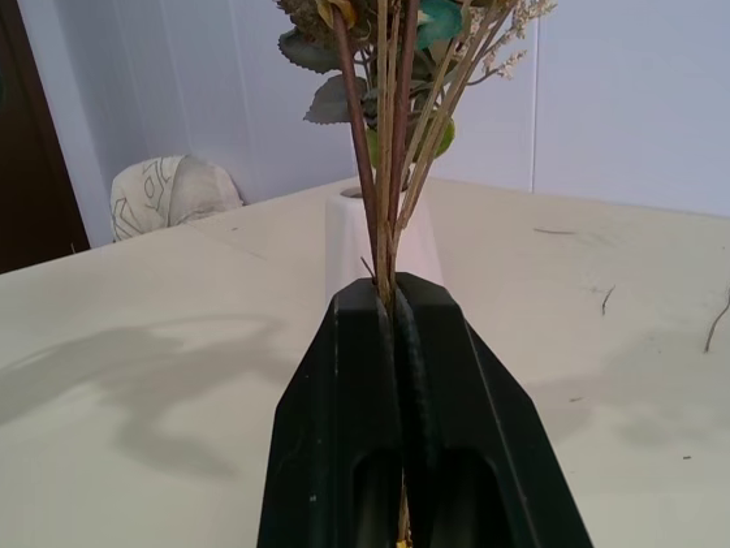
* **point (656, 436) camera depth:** 28.7 centimetres
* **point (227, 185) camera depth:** 121.0 centimetres
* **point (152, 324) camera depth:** 45.4 centimetres
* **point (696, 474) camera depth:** 26.1 centimetres
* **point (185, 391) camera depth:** 35.8 centimetres
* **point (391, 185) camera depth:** 9.3 centimetres
